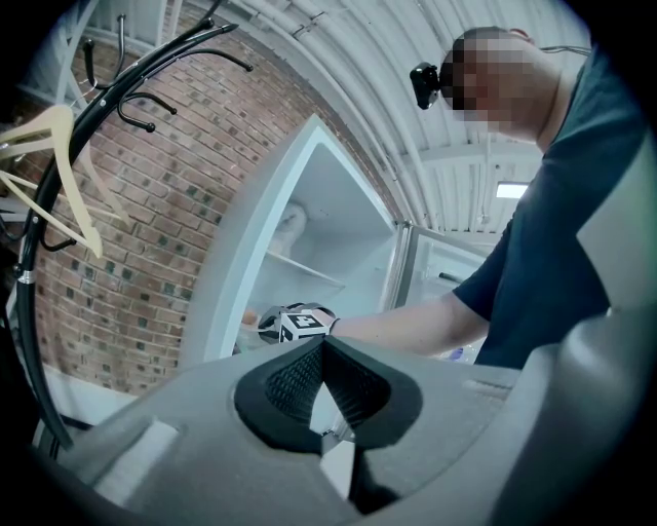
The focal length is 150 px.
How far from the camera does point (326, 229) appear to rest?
67.4cm

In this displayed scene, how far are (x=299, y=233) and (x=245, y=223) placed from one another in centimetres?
34.3

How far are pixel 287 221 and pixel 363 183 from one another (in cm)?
26.1

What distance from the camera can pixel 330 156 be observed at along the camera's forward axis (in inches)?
11.50

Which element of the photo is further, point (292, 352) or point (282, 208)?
point (282, 208)

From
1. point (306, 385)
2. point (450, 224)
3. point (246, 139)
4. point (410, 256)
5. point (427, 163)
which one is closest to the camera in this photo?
point (306, 385)

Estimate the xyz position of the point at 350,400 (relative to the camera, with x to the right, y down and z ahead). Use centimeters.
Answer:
(1.3, 8.3, 7.5)

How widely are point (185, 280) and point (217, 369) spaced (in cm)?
71.1

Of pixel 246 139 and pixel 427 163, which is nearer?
pixel 246 139

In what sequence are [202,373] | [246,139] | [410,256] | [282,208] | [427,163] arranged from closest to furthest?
[202,373] → [282,208] → [410,256] → [246,139] → [427,163]

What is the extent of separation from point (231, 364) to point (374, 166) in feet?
6.123

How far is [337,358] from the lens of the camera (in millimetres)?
87

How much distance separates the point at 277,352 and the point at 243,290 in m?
0.142

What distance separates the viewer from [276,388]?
59 mm

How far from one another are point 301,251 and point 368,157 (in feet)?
4.331

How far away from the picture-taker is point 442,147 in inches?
48.75

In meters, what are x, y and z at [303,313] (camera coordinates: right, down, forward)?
(-0.048, 0.100, 0.288)

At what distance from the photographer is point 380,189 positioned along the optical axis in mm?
1628

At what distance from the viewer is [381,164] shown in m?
1.481

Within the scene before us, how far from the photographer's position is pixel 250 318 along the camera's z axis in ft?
1.210

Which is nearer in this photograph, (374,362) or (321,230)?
(374,362)

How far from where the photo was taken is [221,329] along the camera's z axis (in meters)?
0.173

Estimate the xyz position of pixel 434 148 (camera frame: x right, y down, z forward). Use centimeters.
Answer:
(118.8, -127.1, 130.1)
